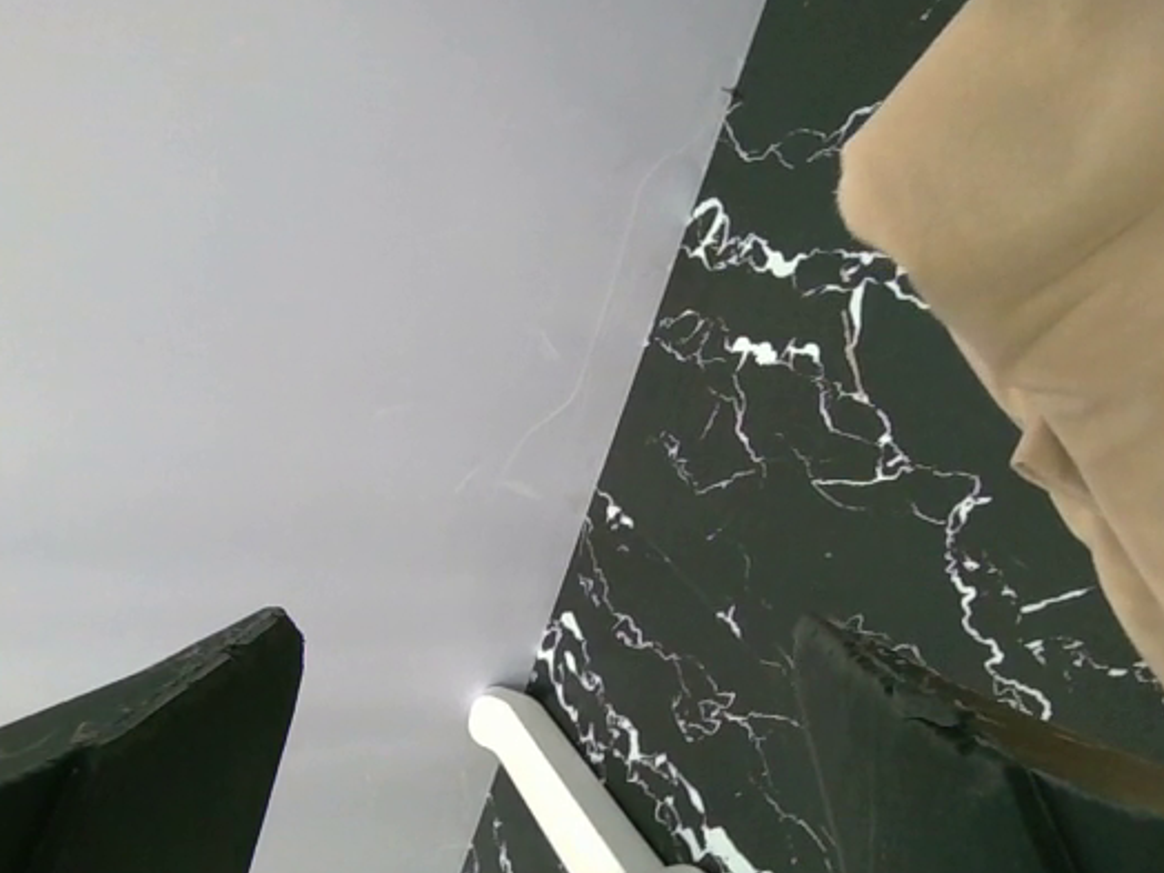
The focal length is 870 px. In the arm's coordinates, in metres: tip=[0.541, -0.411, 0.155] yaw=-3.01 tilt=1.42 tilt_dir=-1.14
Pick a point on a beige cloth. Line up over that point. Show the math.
Beige cloth: at (1058, 172)
Spot straight below the gripper: (1053, 702)
Gap right in the picture ≈ 0.058 m
Gap up in the picture ≈ 0.090 m
Picture right, in the arm's axes = (cos(yaw), sin(yaw)) = (cos(-3.01), sin(-3.01)) = (-0.991, -0.131)
Picture up, in the arm's axes = (-sin(yaw), cos(yaw)) = (0.131, -0.991)
Move = gap right × picture right + gap up × picture up = 0.058 × (-0.991, -0.131) + 0.090 × (0.131, -0.991) = (-0.046, -0.097) m
Target = tip + move = (0.541, -0.411) + (-0.046, -0.097) = (0.495, -0.508) m
Distance to move = √((-0.046)² + (-0.097)²) = 0.107 m
Lined up before the move (within 0.02 m)? 0.107 ≥ 0.02, so no
